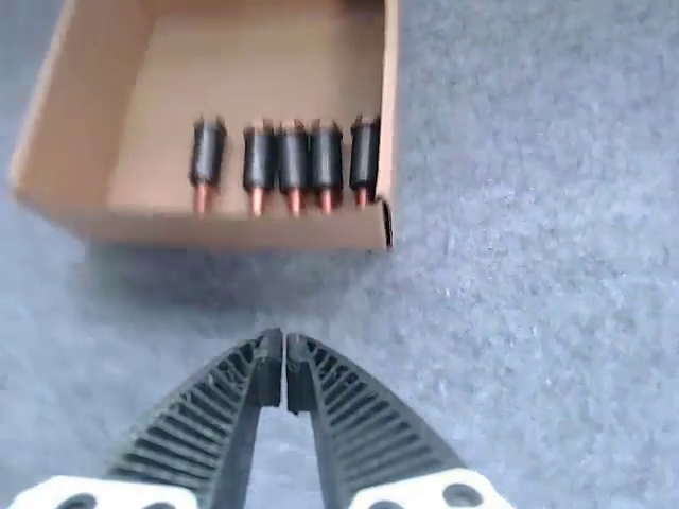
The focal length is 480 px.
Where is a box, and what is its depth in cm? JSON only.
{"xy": [135, 68], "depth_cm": 31.4}
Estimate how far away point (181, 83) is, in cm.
32.0
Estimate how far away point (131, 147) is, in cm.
30.5
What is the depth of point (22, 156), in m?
0.227
